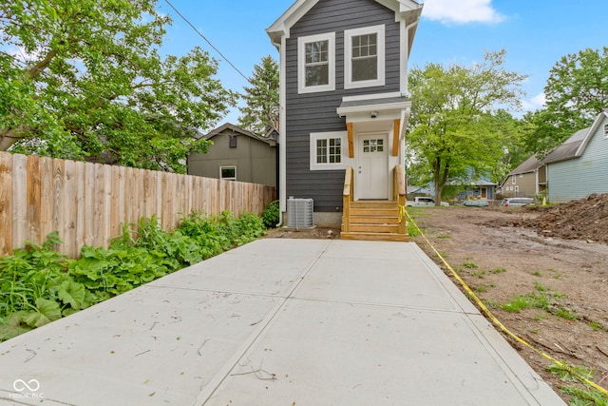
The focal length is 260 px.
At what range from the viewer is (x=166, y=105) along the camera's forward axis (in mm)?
9766

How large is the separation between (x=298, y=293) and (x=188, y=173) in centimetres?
1181

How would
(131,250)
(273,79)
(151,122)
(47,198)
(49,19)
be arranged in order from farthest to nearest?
(273,79)
(151,122)
(49,19)
(131,250)
(47,198)

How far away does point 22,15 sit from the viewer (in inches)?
189

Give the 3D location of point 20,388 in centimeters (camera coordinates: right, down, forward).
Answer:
(-154, 101, 141)

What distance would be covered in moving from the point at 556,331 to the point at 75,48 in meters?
11.2

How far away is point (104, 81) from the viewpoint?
26.0ft

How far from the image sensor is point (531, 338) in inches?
80.7

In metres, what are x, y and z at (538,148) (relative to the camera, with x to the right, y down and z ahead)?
(19.70, -4.55, 21.80)

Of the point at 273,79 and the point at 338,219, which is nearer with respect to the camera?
the point at 338,219

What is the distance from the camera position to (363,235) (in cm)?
594

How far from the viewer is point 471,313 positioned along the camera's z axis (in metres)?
2.34

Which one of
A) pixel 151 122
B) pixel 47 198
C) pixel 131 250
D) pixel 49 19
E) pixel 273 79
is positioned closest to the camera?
pixel 47 198

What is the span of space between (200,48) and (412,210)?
12445 millimetres

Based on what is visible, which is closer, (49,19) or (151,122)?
(49,19)

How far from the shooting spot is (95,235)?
348 cm

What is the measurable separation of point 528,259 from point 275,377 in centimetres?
505

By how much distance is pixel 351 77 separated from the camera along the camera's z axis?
7.47 metres

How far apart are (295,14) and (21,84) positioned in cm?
672

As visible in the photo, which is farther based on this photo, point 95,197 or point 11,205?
point 95,197

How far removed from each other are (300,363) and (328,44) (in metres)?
8.29

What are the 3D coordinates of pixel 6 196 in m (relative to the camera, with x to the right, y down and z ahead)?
(-3.02, -0.07, 2.63)

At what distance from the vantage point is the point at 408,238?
5.87 m
